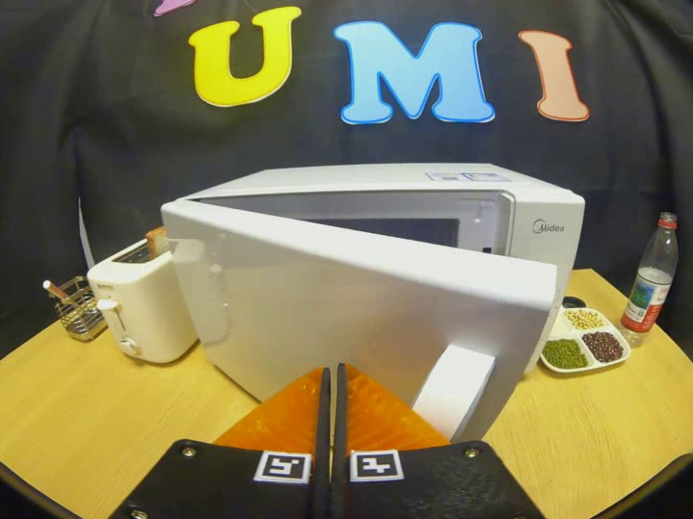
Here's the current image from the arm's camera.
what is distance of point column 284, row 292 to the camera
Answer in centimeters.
I'd say 17.8 cm.

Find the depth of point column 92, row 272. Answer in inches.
Estimated at 12.6 in.

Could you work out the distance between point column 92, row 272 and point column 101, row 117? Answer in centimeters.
I'd say 68.9 cm.

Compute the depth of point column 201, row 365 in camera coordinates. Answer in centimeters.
Its depth is about 36.5 cm.

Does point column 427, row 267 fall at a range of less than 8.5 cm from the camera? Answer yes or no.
no

